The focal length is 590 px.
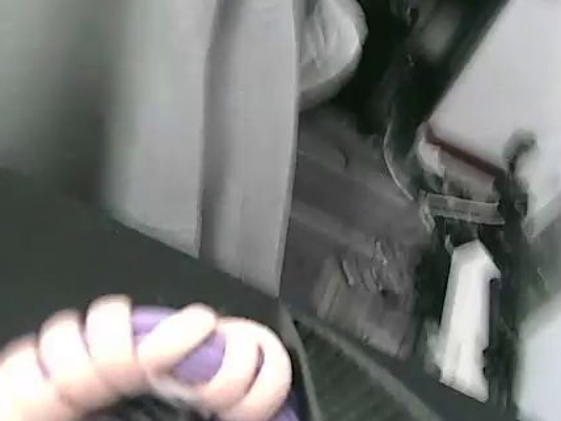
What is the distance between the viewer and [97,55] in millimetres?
487

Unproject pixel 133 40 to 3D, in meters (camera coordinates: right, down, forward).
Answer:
(-0.116, -0.134, 0.478)

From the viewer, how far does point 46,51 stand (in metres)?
0.48

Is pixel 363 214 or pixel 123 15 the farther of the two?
pixel 363 214

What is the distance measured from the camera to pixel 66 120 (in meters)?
0.52

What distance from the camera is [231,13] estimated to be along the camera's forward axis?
49.5 centimetres

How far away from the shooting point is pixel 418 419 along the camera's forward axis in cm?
9.3

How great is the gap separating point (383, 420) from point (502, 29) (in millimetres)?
1627

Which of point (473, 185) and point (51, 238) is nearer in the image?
point (51, 238)

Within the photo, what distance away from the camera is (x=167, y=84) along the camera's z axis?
491 mm

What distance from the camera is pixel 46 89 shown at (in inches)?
19.57

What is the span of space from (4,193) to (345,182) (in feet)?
4.27

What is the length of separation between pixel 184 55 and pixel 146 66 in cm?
3.3

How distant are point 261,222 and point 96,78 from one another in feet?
0.69

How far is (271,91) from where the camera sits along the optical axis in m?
0.54

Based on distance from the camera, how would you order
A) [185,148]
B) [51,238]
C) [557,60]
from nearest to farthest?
[51,238] < [185,148] < [557,60]

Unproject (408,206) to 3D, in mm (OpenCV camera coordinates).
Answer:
(354, -11, 1635)
